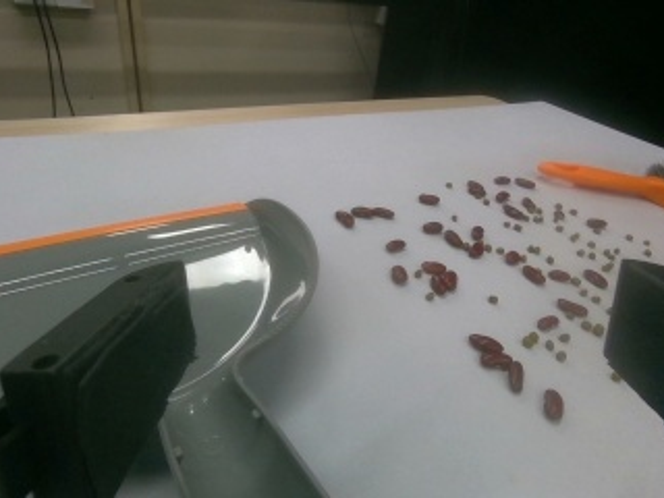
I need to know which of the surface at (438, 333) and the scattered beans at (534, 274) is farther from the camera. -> scattered beans at (534, 274)
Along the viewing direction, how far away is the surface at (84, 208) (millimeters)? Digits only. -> 275
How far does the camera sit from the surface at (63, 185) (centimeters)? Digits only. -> 29.3
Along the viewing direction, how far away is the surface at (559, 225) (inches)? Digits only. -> 13.1
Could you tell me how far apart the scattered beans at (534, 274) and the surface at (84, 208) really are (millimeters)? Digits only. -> 273
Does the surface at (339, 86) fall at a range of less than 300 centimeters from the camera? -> Yes.
